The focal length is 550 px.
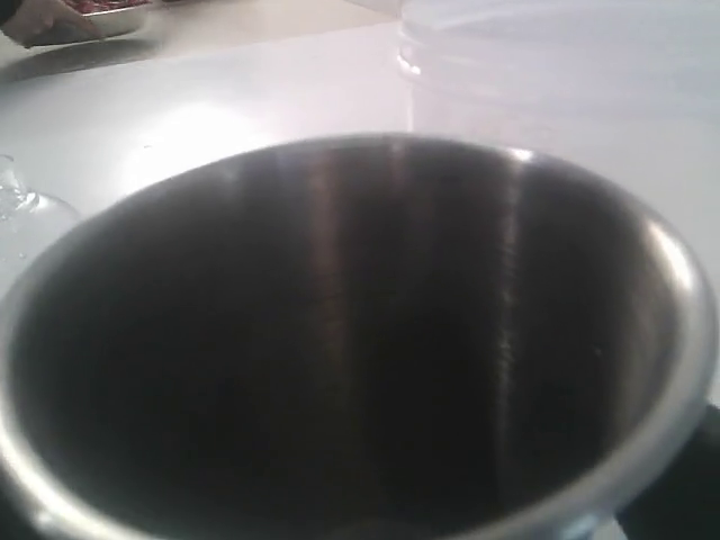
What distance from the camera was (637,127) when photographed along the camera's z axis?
43.4 cm

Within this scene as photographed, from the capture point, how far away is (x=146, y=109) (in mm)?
586

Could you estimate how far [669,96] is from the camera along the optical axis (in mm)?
491

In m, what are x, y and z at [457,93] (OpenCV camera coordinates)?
(0.100, -0.153, 0.561)

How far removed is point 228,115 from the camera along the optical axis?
1.800ft

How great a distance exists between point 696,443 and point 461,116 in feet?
1.45

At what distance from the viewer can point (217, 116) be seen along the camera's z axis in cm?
54.8

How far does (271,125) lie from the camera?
513 millimetres

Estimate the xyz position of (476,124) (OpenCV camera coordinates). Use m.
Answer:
(0.101, -0.104, 0.478)

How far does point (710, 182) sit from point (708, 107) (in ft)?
0.53

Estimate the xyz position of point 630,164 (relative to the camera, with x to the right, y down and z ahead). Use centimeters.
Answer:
(18.2, -5.4, 37.5)

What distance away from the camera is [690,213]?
30.9 cm

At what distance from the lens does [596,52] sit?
0.55 metres

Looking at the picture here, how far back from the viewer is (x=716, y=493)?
0.266ft

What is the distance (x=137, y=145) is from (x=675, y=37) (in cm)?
47.1

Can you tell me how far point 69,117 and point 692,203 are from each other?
1.873ft
